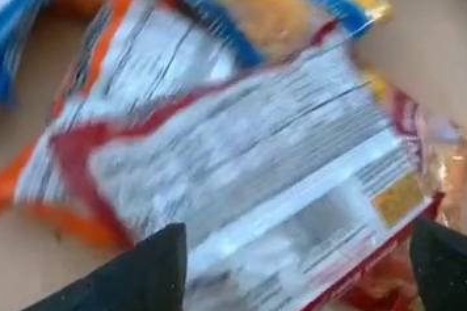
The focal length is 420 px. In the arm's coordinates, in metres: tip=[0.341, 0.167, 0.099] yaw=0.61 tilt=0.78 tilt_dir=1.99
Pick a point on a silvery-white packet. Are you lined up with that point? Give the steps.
Silvery-white packet: at (260, 192)
Where the gripper would land if lowered straight down: (267, 273)
Error right in the picture ≈ -0.004 m
Error up in the picture ≈ 0.028 m
Picture right, in the arm's axes = (cos(yaw), sin(yaw)) = (cos(0.61), sin(0.61)) = (0.820, 0.573)
Picture up, in the arm's axes = (-sin(yaw), cos(yaw)) = (-0.573, 0.820)
Move = error right × picture right + error up × picture up = -0.004 × (0.820, 0.573) + 0.028 × (-0.573, 0.820) = (-0.019, 0.021) m
New position = tip + move = (0.341, 0.167) + (-0.019, 0.021) = (0.322, 0.188) m
Length of the move = √((-0.019)² + 0.021²) = 0.028 m
Lined up (within 0.02 m)? 0.028 ≥ 0.02, so no
